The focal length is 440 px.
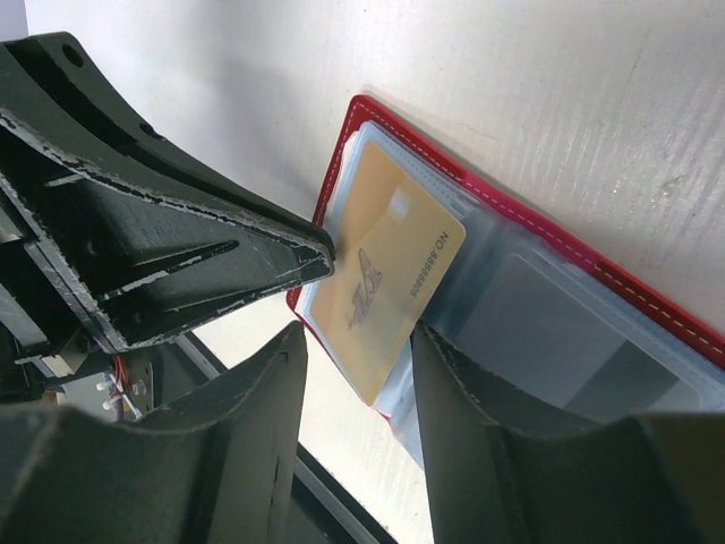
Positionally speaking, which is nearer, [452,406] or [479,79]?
[452,406]

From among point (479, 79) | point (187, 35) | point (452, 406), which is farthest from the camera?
point (187, 35)

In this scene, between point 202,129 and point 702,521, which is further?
point 202,129

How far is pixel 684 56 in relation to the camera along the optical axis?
0.330ft

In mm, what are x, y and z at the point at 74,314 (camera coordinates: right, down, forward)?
(-101, 13, 152)

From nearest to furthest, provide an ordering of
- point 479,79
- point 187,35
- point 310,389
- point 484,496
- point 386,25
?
point 484,496, point 479,79, point 386,25, point 310,389, point 187,35

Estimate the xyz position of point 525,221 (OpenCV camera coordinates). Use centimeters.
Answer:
(4.7, -1.6, 12.8)

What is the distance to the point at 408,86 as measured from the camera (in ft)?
0.50

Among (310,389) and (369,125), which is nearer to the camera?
(369,125)

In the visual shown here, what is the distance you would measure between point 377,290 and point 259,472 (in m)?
0.09

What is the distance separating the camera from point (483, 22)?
132 millimetres

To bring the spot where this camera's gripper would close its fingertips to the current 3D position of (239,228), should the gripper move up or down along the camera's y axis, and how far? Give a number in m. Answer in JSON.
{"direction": "up", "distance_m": 0.034}

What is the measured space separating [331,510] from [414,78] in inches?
8.15

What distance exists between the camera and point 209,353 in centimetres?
29.9

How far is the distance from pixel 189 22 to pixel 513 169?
210mm

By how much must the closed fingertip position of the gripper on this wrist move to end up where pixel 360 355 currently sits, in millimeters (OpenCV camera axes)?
(0, 14, 30)

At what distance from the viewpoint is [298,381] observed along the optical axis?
0.425 ft

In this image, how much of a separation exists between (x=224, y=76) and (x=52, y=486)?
0.767 feet

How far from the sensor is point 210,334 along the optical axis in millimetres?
293

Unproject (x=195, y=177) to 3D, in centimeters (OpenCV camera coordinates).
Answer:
(-5.8, -3.5, 15.1)

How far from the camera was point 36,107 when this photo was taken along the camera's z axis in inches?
4.72

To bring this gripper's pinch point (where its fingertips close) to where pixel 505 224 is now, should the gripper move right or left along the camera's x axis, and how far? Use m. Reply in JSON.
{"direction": "right", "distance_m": 0.043}

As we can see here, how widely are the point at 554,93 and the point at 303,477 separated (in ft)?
0.72

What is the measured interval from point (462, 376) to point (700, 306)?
6.3cm

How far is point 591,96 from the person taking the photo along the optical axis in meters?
0.12

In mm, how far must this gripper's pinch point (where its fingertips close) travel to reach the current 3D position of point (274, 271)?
38

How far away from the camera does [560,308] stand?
0.396ft
